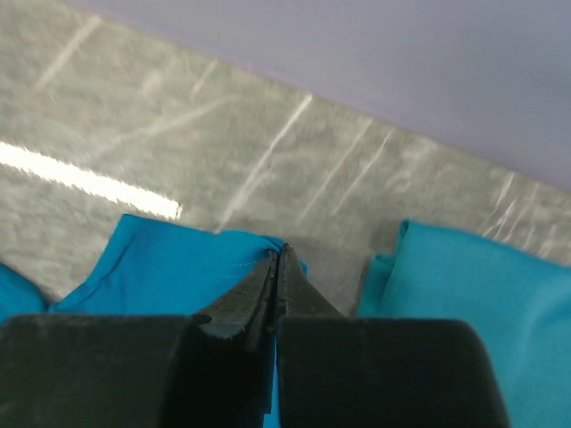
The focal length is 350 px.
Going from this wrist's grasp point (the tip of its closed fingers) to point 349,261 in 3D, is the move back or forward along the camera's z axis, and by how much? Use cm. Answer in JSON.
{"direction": "forward", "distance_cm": 9.6}

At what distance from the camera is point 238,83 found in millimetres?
239

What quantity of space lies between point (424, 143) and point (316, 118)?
80 millimetres

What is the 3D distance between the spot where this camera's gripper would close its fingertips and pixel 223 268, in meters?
0.091

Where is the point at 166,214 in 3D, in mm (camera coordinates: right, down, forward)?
(-84, 2, 232)

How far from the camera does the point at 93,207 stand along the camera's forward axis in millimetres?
227

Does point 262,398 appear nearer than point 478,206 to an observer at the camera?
Yes

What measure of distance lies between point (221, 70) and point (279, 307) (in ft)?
0.651

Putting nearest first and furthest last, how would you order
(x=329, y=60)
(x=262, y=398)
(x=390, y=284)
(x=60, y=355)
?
(x=60, y=355) < (x=262, y=398) < (x=390, y=284) < (x=329, y=60)

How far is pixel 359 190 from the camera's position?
0.810 ft

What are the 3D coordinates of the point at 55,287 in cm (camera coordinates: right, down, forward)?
(-15.3, 4.9, 22.4)

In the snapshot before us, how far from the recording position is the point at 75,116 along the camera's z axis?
0.227 metres

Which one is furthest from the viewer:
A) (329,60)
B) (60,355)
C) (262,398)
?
(329,60)

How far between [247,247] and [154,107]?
112 mm

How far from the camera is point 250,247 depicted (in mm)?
230

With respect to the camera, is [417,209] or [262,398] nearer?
[262,398]

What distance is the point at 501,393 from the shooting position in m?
0.232

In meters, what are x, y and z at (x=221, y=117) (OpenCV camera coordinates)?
(-0.048, -0.064, 0.237)

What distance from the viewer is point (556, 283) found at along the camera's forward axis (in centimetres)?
24.4

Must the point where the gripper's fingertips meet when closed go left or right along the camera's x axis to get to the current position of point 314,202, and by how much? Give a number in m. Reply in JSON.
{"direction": "right", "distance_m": 0.020}

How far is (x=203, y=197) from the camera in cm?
23.5

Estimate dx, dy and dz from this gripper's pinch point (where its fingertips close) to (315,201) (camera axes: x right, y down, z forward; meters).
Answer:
(0.021, -0.026, 0.094)

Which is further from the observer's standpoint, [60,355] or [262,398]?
[262,398]

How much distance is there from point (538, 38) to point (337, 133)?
172 millimetres

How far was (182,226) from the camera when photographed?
0.759ft

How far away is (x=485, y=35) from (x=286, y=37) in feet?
0.485

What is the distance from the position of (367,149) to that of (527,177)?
126 mm
